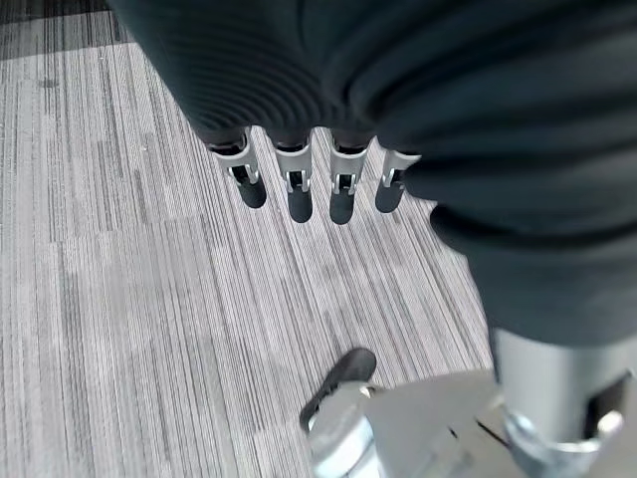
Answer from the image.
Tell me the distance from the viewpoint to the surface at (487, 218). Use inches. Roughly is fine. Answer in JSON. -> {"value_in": 3}
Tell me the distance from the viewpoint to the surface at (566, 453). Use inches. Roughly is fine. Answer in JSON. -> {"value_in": 5}
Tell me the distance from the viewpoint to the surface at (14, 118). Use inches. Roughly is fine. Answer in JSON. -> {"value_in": 25}
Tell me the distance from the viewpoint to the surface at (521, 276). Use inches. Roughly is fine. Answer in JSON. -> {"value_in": 3}
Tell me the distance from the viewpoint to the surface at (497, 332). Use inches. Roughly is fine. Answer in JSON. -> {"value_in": 4}
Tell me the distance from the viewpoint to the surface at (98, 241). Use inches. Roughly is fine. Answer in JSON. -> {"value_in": 23}
